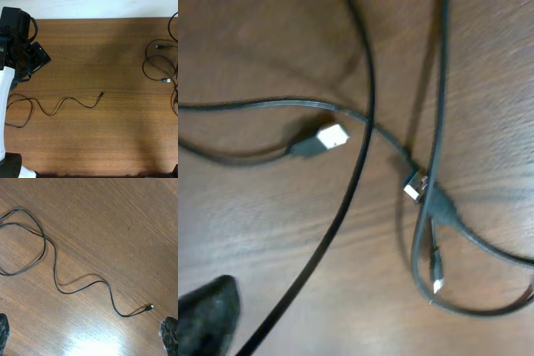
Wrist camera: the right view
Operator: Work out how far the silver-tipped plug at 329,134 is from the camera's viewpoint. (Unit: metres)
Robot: 0.173
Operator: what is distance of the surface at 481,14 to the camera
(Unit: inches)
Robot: 5.3
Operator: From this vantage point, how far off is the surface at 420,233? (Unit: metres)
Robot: 0.199
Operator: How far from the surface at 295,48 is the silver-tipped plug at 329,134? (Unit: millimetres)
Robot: 45
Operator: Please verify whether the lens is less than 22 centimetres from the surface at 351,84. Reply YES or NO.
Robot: YES
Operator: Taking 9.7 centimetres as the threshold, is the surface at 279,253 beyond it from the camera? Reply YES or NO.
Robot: YES
